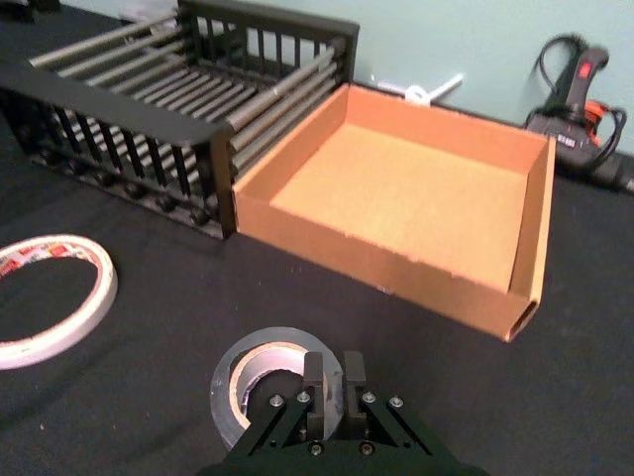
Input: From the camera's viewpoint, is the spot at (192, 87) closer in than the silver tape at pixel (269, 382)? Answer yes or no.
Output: No
